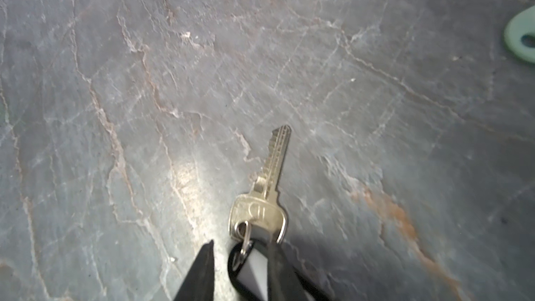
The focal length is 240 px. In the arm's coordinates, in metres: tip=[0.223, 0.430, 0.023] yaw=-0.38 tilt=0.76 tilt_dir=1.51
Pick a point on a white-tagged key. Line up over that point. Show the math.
White-tagged key: pixel (255, 207)
Spot straight below the gripper: (244, 249)
Error right in the image: about 0.005 m
Error up in the image: about 0.016 m
Image right, in the arm's axes = (cos(yaw), sin(yaw)) = (cos(-0.38), sin(-0.38)) = (0.929, -0.371)
Image up, in the arm's axes = (-sin(yaw), cos(yaw)) = (0.371, 0.929)
Move = error right * image right + error up * image up = 0.005 * (0.929, -0.371) + 0.016 * (0.371, 0.929) = (0.011, 0.013) m
Goal = tip + move = (0.223, 0.430) + (0.011, 0.013) = (0.234, 0.443) m
Length of the move = sqrt(0.011^2 + 0.013^2) = 0.017 m
Already lined up (within 0.02 m)? 0.017 < 0.02, so yes
